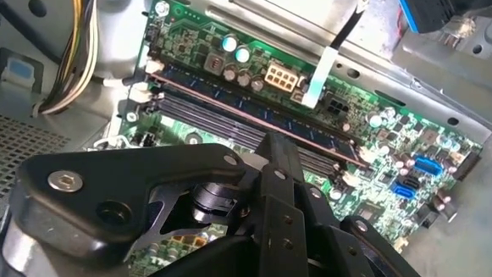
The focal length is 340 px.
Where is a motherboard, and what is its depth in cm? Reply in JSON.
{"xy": [387, 166], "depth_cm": 24.8}
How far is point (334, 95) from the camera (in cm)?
22.1
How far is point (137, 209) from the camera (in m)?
0.073
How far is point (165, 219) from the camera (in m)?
0.098
